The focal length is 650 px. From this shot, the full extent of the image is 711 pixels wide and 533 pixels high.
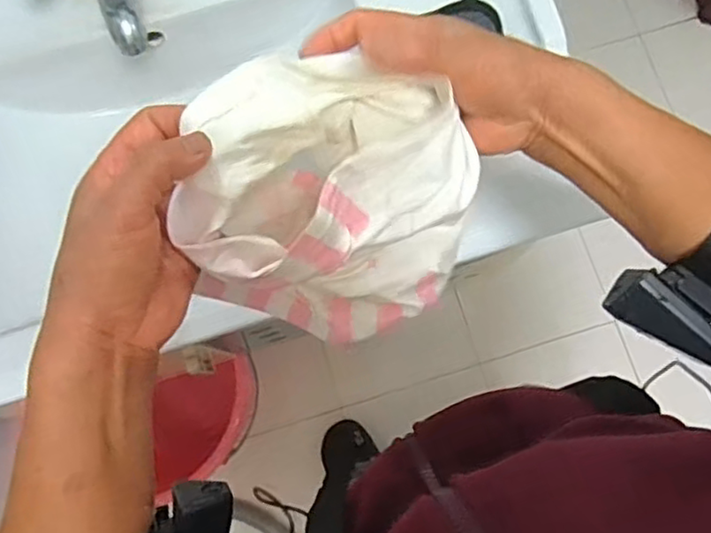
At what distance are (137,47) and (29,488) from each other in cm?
42.8

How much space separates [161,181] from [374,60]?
11.3 centimetres

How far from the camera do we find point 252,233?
34.9cm

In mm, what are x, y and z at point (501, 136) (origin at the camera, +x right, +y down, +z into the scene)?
(82, -73, 368)

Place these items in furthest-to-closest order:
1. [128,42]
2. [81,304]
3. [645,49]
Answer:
[645,49] > [128,42] > [81,304]

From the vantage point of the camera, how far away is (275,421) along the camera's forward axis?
1280 millimetres

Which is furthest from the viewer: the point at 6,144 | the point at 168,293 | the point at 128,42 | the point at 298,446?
the point at 298,446

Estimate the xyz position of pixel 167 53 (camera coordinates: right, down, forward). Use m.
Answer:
(-0.200, -0.227, 0.700)

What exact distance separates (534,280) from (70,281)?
1.070 meters

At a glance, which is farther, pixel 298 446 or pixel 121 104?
pixel 298 446

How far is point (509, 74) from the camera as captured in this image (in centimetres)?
33.4

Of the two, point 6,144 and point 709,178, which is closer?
point 709,178

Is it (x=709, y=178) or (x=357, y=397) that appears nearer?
(x=709, y=178)

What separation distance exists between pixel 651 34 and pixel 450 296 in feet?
2.450

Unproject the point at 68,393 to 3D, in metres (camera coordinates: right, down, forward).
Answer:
(-0.130, 0.058, 0.298)

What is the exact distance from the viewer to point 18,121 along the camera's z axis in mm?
678

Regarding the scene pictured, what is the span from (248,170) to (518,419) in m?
0.254

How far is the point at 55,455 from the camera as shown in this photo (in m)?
0.296

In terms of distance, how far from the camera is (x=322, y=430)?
1309 mm

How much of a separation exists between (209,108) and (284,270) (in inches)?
3.55

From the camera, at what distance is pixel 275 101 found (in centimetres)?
33.8

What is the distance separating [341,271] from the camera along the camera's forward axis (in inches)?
14.27

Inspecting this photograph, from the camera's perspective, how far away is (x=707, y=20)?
4.782 feet
